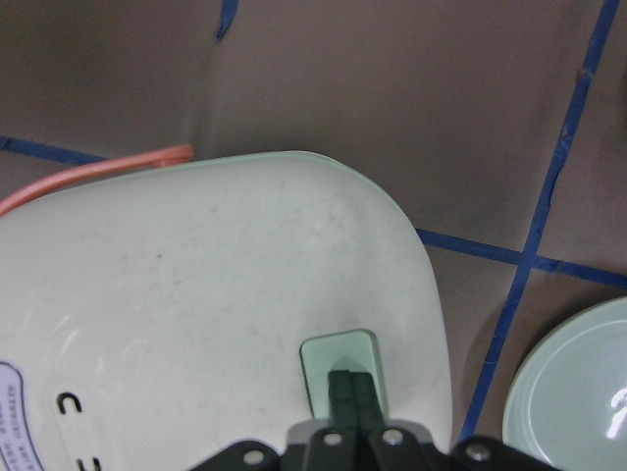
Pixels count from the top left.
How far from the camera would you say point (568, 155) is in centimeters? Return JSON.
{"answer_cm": 31.4}
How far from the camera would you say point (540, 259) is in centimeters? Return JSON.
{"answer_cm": 33.1}
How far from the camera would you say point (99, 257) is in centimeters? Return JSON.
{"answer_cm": 14.7}
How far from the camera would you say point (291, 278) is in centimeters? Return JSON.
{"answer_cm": 14.5}
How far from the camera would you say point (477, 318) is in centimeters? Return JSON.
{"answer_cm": 34.2}
